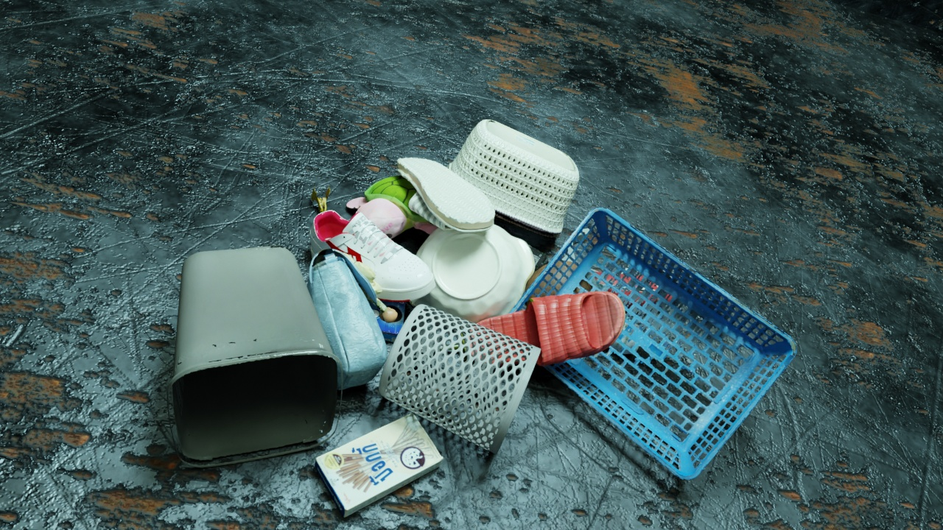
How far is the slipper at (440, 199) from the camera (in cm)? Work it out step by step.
Opposite edges: (397, 160), (492, 224)
True size across the view ≈ 19.1 cm
Size in the image = √((492 - 397)² + (224 - 160)²) = 115 px
Focal length ≈ 680 px
Distance from the camera = focal length × true size / size in the image = 680 × 19.1 / 115 = 112.9 cm
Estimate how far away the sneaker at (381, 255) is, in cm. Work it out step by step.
Opposite edges: (318, 213), (423, 296)
True size across the view ≈ 20.9 cm
Size in the image = √((423 - 318)² + (296 - 213)²) = 134 px
Distance from the camera = focal length × true size / size in the image = 680 × 20.9 / 134 = 106.1 cm
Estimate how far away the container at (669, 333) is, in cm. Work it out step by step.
Opposite edges: (551, 260), (747, 416)
True size across the view ≈ 38.7 cm
Size in the image = √((747 - 551)² + (416 - 260)²) = 251 px
Distance from the camera = focal length × true size / size in the image = 680 × 38.7 / 251 = 104.8 cm
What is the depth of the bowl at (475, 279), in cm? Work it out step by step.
Opposite edges: (417, 255), (533, 256)
True size across the view ≈ 18.7 cm
Size in the image = √((533 - 417)² + (256 - 255)²) = 116 px
Distance from the camera = focal length × true size / size in the image = 680 × 18.7 / 116 = 109.6 cm
